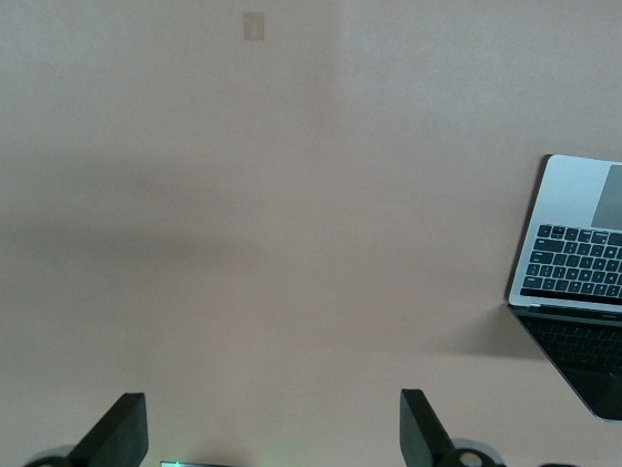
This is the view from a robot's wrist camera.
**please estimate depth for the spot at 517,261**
58.8 centimetres.

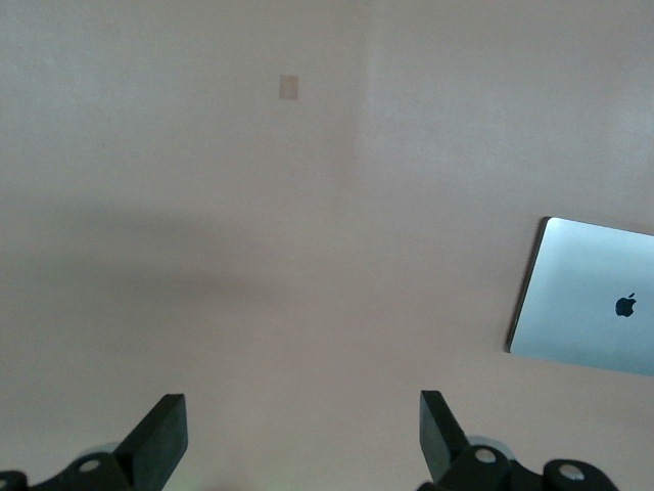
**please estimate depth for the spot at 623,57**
51.4 centimetres.

